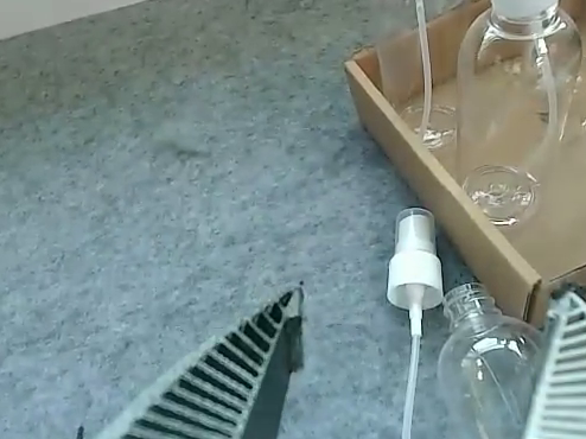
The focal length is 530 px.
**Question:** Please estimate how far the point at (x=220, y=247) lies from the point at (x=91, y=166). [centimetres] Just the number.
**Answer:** 11.5

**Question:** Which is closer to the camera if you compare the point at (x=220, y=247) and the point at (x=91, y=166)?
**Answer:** point at (x=220, y=247)

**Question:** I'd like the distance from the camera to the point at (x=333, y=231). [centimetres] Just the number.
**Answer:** 26.2

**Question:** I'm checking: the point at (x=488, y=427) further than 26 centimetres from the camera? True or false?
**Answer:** False

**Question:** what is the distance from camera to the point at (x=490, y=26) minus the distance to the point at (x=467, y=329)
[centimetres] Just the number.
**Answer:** -3.2

